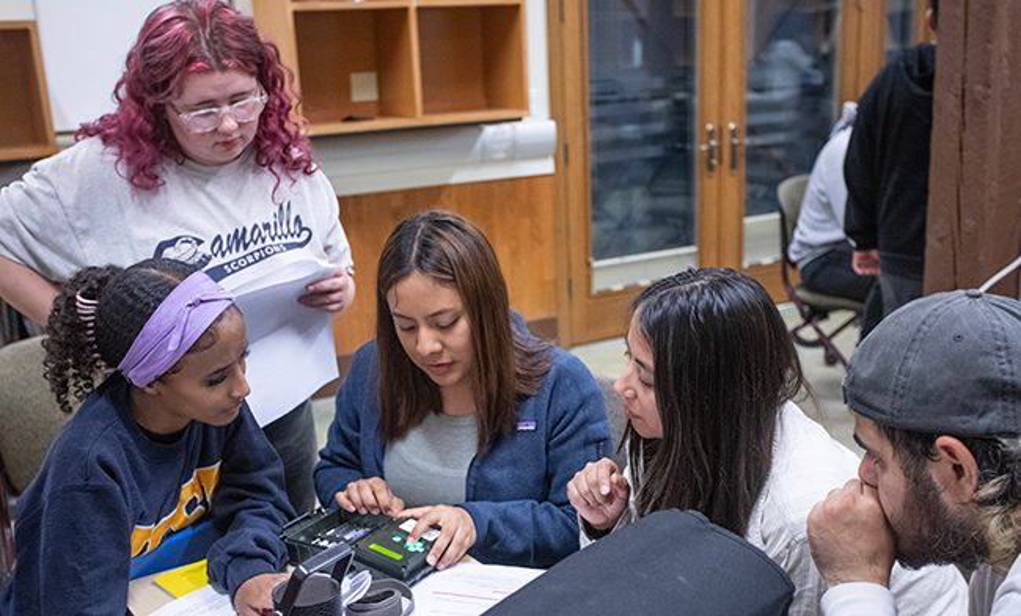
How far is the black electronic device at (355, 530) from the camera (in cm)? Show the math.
Endpoints: (283, 530), (427, 555)
True span ≈ 22.5 cm
Span in pixels = √((427 − 283)² + (555 − 530)²) = 146 px
Focal length ≈ 850 px
Depth = focal length × true span ÷ span in pixels = 850 × 22.5 ÷ 146 = 131.0 cm
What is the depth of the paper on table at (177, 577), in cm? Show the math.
Endpoints: (153, 581), (206, 561)
True span ≈ 8.9 cm
Span in pixels = √((206 − 153)² + (581 − 561)²) = 57 px
Depth = focal length × true span ÷ span in pixels = 850 × 8.9 ÷ 57 = 132.7 cm
